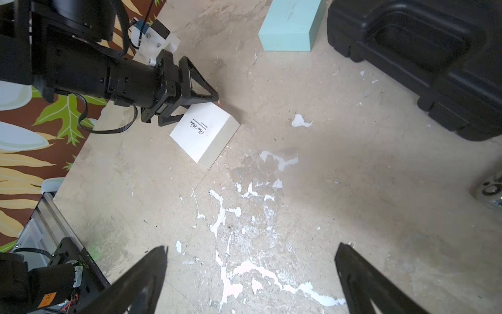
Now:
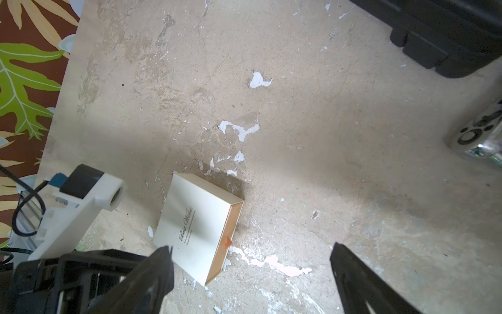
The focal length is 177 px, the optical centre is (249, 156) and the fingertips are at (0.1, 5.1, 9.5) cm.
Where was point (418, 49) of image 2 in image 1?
[442, 115]
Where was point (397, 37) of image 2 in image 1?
[424, 104]
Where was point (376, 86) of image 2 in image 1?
[405, 139]
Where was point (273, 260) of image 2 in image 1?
[308, 288]
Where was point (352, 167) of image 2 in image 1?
[386, 205]
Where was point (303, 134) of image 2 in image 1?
[340, 170]
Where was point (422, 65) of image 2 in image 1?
[445, 127]
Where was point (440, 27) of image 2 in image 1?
[462, 103]
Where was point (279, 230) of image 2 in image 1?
[315, 258]
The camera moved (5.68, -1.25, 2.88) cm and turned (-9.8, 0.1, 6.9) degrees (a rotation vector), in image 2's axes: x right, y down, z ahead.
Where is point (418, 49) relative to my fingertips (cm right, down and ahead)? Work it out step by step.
Same point in image 1: (442, 115)
Lens distortion: small
Corrected for the turn = (442, 115) rotated by (9.8, -0.1, -6.9) degrees = (446, 56)
Disparity in x = 446 − 418 = 28 px
Pixels from centre = 446 − 249 = 197 px
Depth = (focal length × move right − pixels from centre × move ahead) ÷ disparity = (177 × 5.68 − 197 × 2.88) ÷ 28 = (1005.36 − 567.36) ÷ 28 = 438 ÷ 28 = 15.6 cm
Right of the camera ≈ 14.9 cm
Down from the camera ≈ -8.8 cm
Offset = (right, down, depth) − fingertips = (14.9, -8.8, 15.6) − (0.1, 5.1, 9.5) = (14.8, -13.9, 6.1) cm
Would closing now pinch that exact spot? no
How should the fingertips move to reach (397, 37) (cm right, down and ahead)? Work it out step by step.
Same point in image 1: (424, 104)
Lens distortion: small
Corrected for the turn = (424, 104) rotated by (9.8, -0.1, -6.9) degrees = (427, 46)
Disparity in x = 427 − 397 = 30 px
Pixels from centre = 427 − 249 = 178 px
Depth = (focal length × move right − pixels from centre × move ahead) ÷ disparity = (177 × 5.68 − 178 × 2.88) ÷ 30 = (1005.36 − 512.64) ÷ 30 = 492.72 ÷ 30 = 16.4 cm
Right of the camera ≈ 13.8 cm
Down from the camera ≈ -10.3 cm
Offset = (right, down, depth) − fingertips = (13.8, -10.3, 16.4) − (0.1, 5.1, 9.5) = (13.7, -15.4, 6.9) cm
Would closing now pinch that exact spot? no
